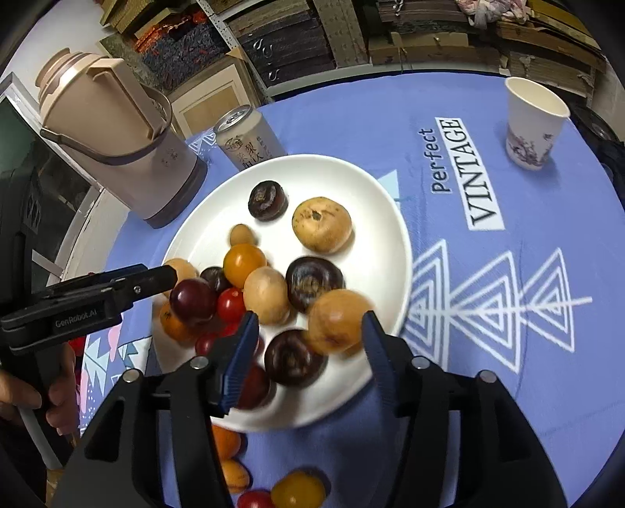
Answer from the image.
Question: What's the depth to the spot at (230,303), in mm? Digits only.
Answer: 183

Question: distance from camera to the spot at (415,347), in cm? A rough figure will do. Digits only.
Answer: 15

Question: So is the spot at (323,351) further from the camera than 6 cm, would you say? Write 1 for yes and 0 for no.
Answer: 1

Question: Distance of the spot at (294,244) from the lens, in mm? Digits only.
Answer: 223

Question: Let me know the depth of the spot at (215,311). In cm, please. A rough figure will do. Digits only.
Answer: 18

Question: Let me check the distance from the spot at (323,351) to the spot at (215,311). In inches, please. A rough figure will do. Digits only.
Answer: 4

